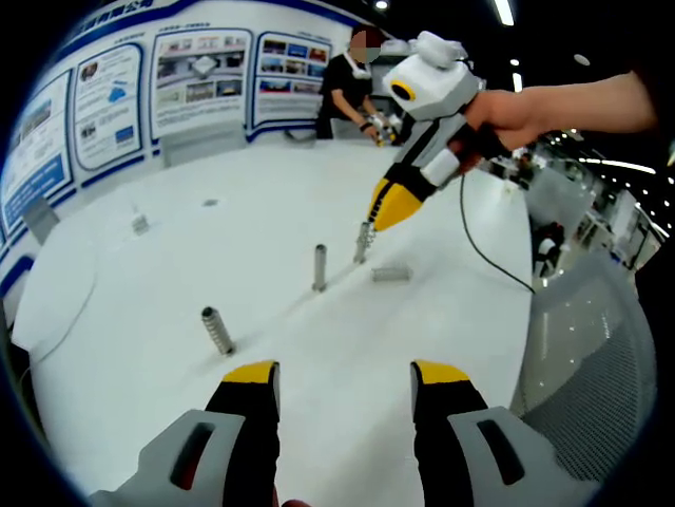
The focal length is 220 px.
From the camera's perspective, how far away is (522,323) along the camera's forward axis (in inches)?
9.07

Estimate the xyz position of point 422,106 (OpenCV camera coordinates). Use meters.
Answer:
(0.075, -0.141, 0.162)

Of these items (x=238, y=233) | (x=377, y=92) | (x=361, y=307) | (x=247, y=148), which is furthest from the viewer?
(x=377, y=92)

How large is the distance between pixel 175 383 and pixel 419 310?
27.1 centimetres

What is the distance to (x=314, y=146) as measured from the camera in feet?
3.313

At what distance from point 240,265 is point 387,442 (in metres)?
0.261

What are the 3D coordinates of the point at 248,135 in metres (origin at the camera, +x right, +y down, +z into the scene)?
(-0.940, -1.243, 1.881)

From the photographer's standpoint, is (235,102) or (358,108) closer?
(358,108)

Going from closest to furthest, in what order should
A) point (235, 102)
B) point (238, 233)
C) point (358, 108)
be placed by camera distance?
point (238, 233) < point (358, 108) < point (235, 102)

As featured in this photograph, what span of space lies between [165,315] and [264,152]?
33.26 inches

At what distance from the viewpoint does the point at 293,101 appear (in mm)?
1997

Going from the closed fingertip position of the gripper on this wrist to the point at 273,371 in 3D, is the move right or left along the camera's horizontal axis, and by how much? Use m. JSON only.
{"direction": "left", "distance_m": 0.034}

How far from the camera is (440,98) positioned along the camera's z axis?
0.136 m

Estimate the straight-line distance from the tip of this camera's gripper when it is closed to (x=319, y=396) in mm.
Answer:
74

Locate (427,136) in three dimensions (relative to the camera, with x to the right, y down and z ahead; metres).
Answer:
(0.087, -0.123, 0.191)

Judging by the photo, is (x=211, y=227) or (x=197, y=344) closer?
(x=197, y=344)

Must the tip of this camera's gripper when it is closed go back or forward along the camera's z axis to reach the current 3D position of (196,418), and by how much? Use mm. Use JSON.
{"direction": "back", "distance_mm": 68}

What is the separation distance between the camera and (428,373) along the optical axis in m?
0.088

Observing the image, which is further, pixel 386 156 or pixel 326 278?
pixel 386 156

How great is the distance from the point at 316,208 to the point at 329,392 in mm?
338

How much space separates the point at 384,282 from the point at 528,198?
51.16 inches

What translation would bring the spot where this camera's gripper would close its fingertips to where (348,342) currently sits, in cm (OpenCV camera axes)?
(0.3, 2.2, 9.0)

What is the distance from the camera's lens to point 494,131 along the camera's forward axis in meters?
0.166

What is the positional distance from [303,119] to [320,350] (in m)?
2.686

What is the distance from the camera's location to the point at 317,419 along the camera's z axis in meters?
0.143

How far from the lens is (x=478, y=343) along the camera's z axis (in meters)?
0.208

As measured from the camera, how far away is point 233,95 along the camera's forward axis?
1.500 m
